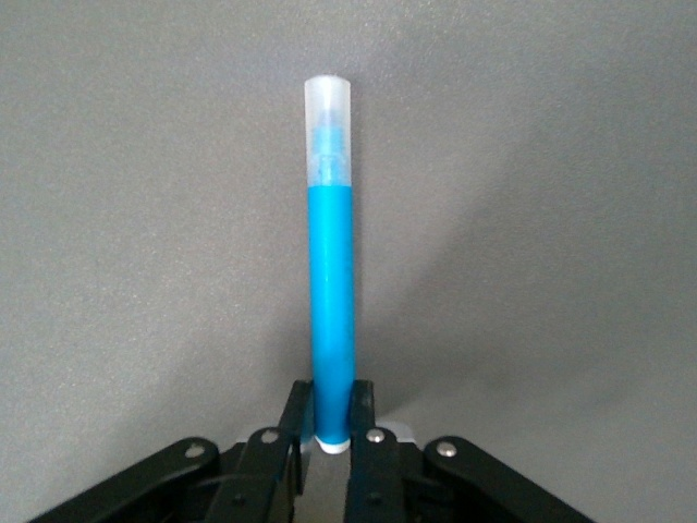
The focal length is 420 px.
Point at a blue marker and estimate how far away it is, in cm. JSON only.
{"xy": [328, 93], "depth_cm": 13.0}
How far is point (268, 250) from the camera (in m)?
0.15
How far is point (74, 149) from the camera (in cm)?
14.7
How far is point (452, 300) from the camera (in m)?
0.16
